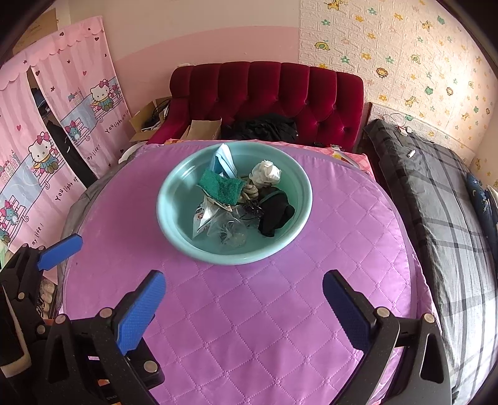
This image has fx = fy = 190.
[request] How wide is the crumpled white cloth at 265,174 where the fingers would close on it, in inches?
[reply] about 2.2 inches
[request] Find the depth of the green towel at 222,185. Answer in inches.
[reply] about 12.9 inches
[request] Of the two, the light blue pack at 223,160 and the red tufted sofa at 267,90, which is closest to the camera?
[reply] the light blue pack
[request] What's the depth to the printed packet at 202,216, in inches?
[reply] about 12.6 inches
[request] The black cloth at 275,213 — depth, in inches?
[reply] about 12.7 inches
